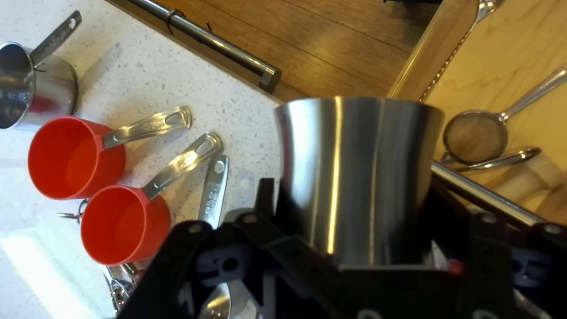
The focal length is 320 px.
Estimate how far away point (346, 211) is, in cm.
11.8
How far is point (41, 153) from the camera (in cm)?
28.8
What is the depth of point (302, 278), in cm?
8.4
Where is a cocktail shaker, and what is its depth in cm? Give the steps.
Pixel: (355, 177)
Endpoints: (281, 180), (429, 183)
Size in pixels = √((429 - 281)² + (183 - 180)²) = 148 px
True size ≈ 5.9 cm
Depth = focal length × true size / size in pixels = 320 × 5.9 / 148 = 12.8 cm
